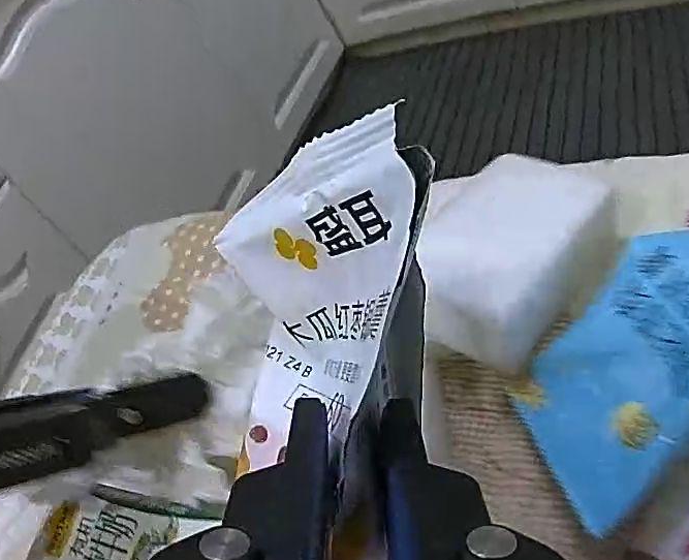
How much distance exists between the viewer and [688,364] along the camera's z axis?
172mm

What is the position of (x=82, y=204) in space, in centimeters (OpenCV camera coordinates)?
(-38.7, -11.0, 88.4)

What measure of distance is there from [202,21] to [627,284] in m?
1.085

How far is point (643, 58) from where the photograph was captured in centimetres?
107.8

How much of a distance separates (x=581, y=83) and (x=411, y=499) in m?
1.185

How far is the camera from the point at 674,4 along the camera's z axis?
1.132m

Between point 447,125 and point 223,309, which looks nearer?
point 223,309

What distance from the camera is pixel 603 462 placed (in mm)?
172

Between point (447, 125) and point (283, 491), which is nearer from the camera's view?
point (283, 491)

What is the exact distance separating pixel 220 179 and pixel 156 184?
0.159m

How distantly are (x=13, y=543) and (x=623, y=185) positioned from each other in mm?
371

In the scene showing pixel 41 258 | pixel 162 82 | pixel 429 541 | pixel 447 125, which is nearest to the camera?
pixel 429 541

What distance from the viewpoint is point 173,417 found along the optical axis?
0.762 ft

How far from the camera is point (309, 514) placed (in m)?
0.086

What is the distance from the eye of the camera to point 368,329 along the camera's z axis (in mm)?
125

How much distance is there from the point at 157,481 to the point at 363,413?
0.149 metres

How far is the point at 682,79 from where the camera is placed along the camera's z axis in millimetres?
998

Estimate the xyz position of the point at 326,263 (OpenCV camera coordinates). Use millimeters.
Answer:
(-4, -3, 134)

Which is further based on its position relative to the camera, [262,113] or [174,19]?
[262,113]

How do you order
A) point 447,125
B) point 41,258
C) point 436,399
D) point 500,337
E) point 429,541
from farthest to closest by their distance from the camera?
1. point 447,125
2. point 41,258
3. point 436,399
4. point 500,337
5. point 429,541

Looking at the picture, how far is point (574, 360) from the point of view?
0.675ft

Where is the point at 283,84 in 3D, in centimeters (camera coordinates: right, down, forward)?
(-13.0, -41.6, 131.4)

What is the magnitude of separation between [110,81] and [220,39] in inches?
11.54
